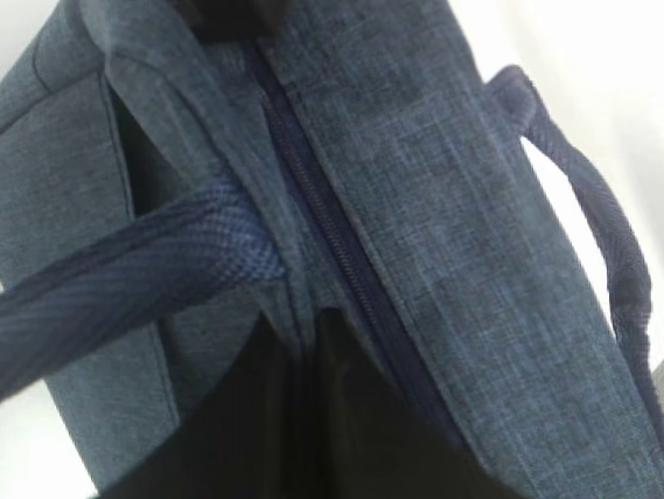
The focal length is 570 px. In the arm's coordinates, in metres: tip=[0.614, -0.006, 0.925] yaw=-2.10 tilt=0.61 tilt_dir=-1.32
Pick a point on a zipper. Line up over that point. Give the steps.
Zipper: at (319, 206)
Spot straight below the gripper: (129, 277)
Error right in the picture ≈ -0.001 m
Error up in the picture ≈ 0.030 m
Picture right, in the arm's axes = (cos(yaw), sin(yaw)) = (cos(-2.10), sin(-2.10)) = (-0.505, -0.863)
Picture up, in the arm's axes = (-sin(yaw), cos(yaw)) = (0.863, -0.505)
Move = error right · picture right + error up · picture up = -0.001 · (-0.505, -0.863) + 0.030 · (0.863, -0.505) = (0.026, -0.014) m
New position = tip + move = (0.614, -0.006) + (0.026, -0.014) = (0.640, -0.020) m
Length of the move = √(0.026² + (-0.014)²) = 0.030 m
Already lined up (within 0.02 m)? 0.030 ≥ 0.02, so no
